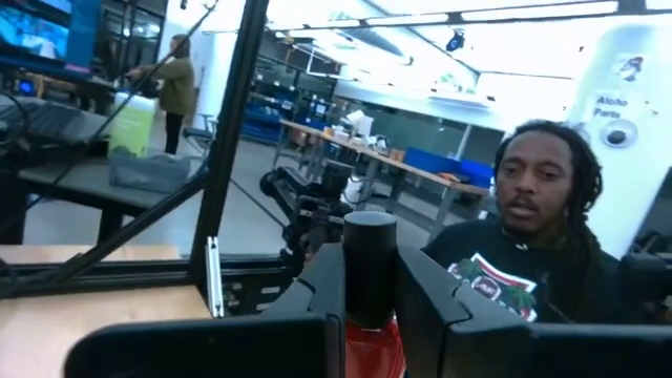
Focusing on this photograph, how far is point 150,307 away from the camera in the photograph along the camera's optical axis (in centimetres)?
57.8

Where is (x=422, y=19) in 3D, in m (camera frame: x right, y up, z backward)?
(0.788, 1.630, -3.181)

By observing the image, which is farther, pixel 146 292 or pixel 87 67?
pixel 87 67

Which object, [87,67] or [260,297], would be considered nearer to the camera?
[260,297]

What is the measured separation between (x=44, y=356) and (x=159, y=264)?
0.849 ft

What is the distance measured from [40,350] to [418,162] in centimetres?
339.3

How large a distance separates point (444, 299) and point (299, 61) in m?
5.583

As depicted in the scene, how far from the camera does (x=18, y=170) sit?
2.500ft

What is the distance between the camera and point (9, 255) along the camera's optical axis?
0.574m

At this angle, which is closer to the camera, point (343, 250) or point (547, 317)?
point (343, 250)

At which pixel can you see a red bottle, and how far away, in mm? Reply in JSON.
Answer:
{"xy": [370, 341], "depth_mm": 92}

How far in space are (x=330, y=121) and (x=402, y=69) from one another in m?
1.347

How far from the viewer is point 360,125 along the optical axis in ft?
14.711

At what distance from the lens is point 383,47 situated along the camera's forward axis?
5110mm

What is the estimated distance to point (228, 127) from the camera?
0.620 meters

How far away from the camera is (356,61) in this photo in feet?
17.003

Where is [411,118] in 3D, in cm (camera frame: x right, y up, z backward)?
(109.0, 112.5, -513.5)

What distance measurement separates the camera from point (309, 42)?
203.62 inches
